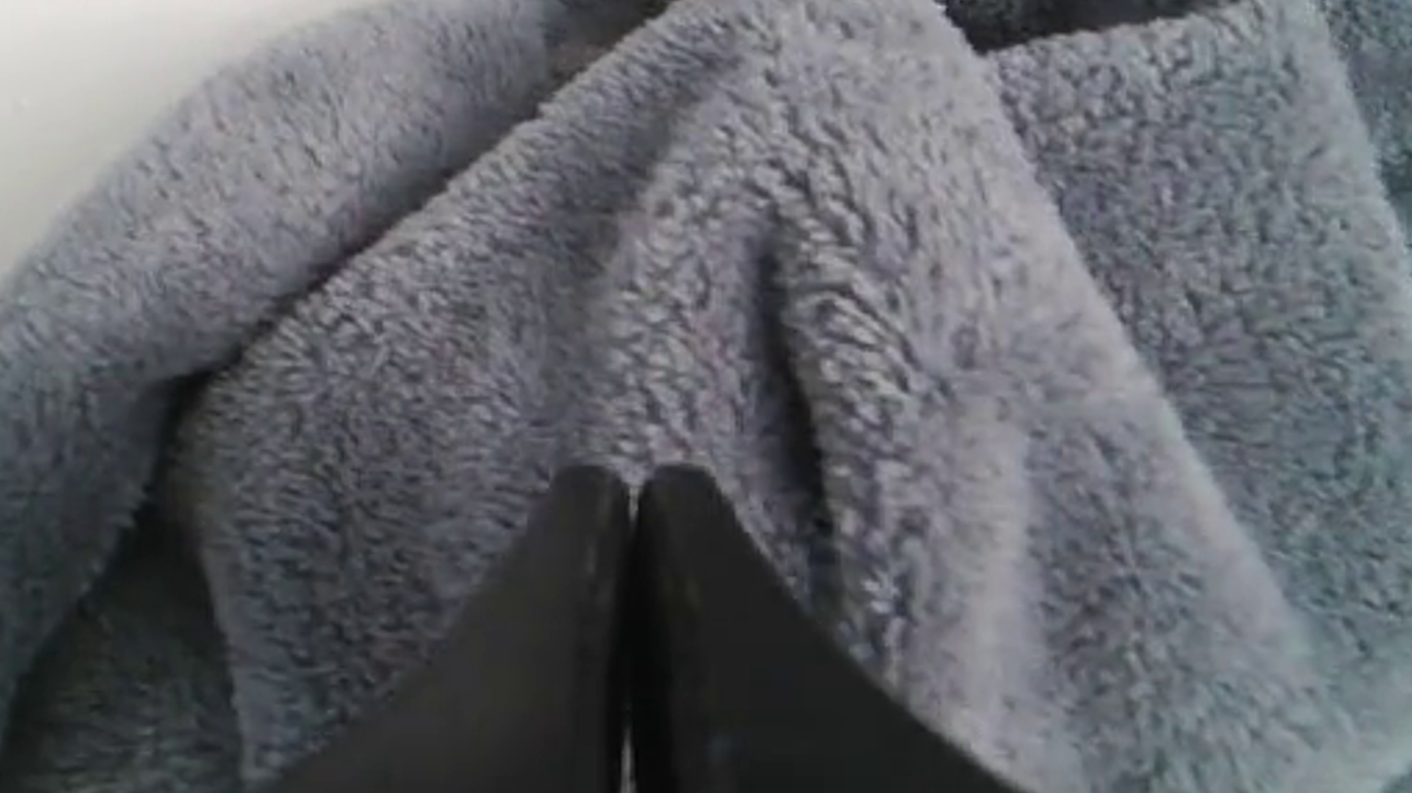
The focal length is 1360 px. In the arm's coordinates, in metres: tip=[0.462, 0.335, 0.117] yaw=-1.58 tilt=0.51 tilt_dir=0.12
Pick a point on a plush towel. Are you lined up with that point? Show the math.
Plush towel: at (894, 201)
Going straight down, the gripper lands at: (654, 550)
Offset right in the picture ≈ 0.027 m
Offset up in the picture ≈ 0.043 m
Picture right, in the arm's axes = (cos(yaw), sin(yaw)) = (cos(-1.58), sin(-1.58)) = (-0.009, -1.000)
Picture up, in the arm's axes = (-sin(yaw), cos(yaw)) = (1.000, -0.009)
Move = offset right × picture right + offset up × picture up = 0.027 × (-0.009, -1.000) + 0.043 × (1.000, -0.009) = (0.043, -0.027) m
Goal = tip + move = (0.462, 0.335) + (0.043, -0.027) = (0.505, 0.308) m
Length of the move = √(0.043² + (-0.027)²) = 0.051 m
Lined up (within 0.02 m)? 0.051 ≥ 0.02, so no
